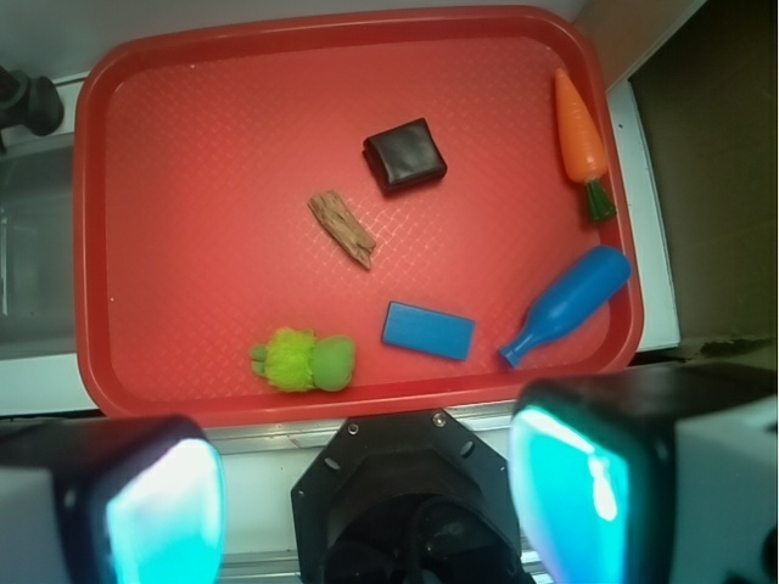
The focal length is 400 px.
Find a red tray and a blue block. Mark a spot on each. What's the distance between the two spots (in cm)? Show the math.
Red tray: at (135, 366), depth ≈ 30.1 cm
Blue block: at (426, 332), depth ≈ 29.5 cm
Gap in the image plane ≈ 22.3 cm
Depth gap = 30.1 - 29.5 = 0.6 cm
Straight-line distance = sqrt(gap in the image plane^2 + depth gap^2) = sqrt(22.3^2 + 0.6^2) = 22.3 cm
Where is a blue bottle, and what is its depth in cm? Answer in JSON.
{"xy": [569, 305], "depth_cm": 28.9}
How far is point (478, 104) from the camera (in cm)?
32.4
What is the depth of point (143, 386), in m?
0.300
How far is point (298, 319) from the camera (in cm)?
30.6
